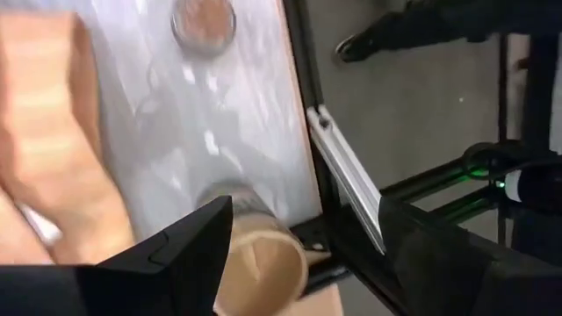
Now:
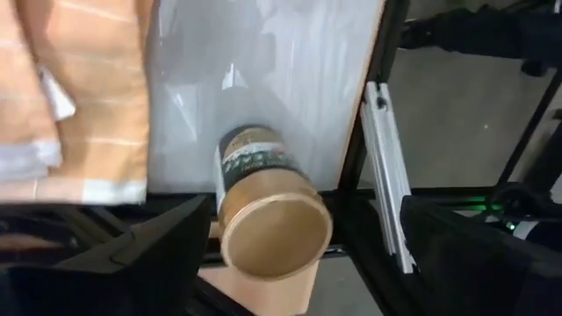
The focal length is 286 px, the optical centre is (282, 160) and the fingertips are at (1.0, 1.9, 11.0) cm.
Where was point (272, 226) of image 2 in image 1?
[249, 269]
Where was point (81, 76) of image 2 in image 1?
[54, 199]
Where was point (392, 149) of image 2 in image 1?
[349, 160]
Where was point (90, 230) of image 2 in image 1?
out of view
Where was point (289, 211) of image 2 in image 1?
[256, 251]
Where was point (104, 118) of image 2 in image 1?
[87, 228]
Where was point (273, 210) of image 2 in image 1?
[244, 255]
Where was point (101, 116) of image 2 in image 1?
[85, 227]
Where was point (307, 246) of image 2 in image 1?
[283, 281]
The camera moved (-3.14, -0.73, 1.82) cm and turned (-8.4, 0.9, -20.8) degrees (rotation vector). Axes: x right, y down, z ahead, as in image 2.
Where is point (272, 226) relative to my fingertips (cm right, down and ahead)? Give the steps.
Match in image 1: (249, 269)
Lens distortion: small
Corrected for the turn = (249, 269) rotated by (8.4, -0.9, 20.8) degrees = (218, 206)
Disparity in x = 218 - 272 = -54 px
Pixels from centre = 218 - 282 = -64 px
Depth = (focal length * move right - pixels from centre * move ahead) / disparity = (286 * (-3.14) - (-64) * 1.82) / (-54) = (-898.04 - (-116.48)) / (-54) = -781.56 / (-54) = 14.5 cm
Right of the camera = (x - centre x) * depth / focal length = (272 - 282) * 14.5 / 286 = -0.5 cm
Down from the camera = (y - centre y) * depth / focal length = (226 - 160) * 14.5 / 286 = 3.3 cm
Offset = (right, down, depth) - fingertips = (-0.5, 3.3, 14.5) - (1.0, 1.9, 11.0) = (-1.5, 1.4, 3.5) cm
Would the fingertips close on that exact spot? no
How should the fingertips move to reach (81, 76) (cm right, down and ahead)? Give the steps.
Match in image 1: (54, 199)
Lens distortion: small
Corrected for the turn = (54, 199) rotated by (8.4, -0.9, 20.8) degrees = (52, 72)
Disparity in x = 52 - 81 = -29 px
Pixels from centre = 52 - 282 = -230 px
Depth = (focal length * move right - pixels from centre * move ahead) / disparity = (286 * (-3.14) - (-230) * 1.82) / (-29) = (-898.04 - (-418.6)) / (-29) = -479.44 / (-29) = 16.5 cm
Right of the camera ~ -11.8 cm
Down from the camera ~ -4.9 cm
Offset = (right, down, depth) - fingertips = (-11.8, -4.9, 16.5) - (1.0, 1.9, 11.0) = (-12.8, -6.8, 5.5) cm
Would the fingertips close on that exact spot? no
